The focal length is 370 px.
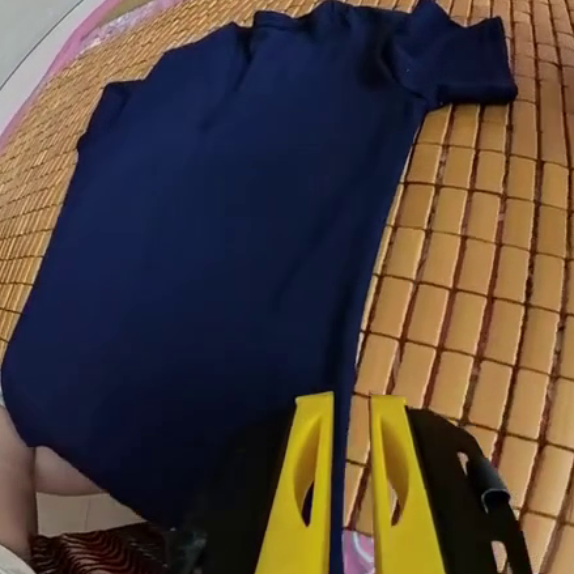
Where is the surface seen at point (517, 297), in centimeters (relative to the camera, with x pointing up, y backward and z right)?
(0.1, -17.3, 12.1)

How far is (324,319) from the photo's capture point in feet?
0.681

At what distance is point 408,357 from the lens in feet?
0.598

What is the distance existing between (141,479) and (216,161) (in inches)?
9.96

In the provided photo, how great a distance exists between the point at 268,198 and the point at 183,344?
11.6cm

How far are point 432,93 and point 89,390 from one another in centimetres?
34.2

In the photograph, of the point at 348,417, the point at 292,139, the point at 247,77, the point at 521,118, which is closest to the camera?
the point at 348,417

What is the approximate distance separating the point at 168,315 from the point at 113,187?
7.36 inches

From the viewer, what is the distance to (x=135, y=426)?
0.780ft

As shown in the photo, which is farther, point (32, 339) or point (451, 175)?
point (32, 339)

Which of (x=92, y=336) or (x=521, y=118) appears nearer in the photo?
(x=521, y=118)

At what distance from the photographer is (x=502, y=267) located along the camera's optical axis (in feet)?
0.599

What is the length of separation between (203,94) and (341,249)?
0.271 m

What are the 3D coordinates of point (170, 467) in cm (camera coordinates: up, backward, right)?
(-11.1, -21.5, -8.0)

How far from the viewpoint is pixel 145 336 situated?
0.857 feet

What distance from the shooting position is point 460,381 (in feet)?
0.547

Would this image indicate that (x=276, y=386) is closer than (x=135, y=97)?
Yes

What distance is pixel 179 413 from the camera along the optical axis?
0.738 ft

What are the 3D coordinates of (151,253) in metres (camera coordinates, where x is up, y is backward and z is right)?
(0.031, -0.294, -0.109)

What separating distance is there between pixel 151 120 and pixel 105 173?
0.072 m

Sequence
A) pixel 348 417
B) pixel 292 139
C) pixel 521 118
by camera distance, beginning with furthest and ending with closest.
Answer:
pixel 292 139 → pixel 521 118 → pixel 348 417

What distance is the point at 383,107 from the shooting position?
26.4cm

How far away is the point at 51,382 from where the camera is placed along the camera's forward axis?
299mm
